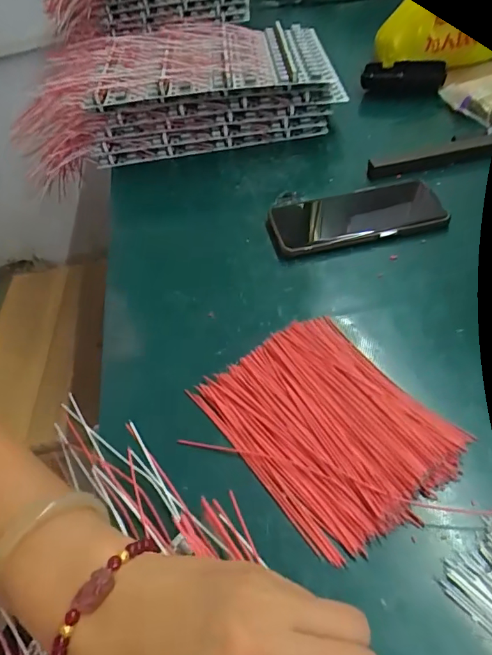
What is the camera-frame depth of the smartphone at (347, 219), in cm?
46.6
